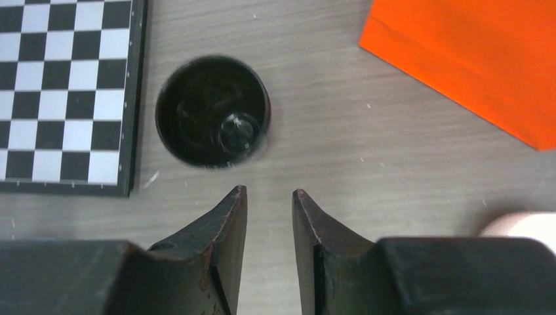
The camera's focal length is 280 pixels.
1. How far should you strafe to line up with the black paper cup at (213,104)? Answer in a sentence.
The TCP must translate sideways to align with the black paper cup at (213,104), by 0.056 m left.
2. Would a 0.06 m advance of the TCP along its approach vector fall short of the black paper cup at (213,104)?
yep
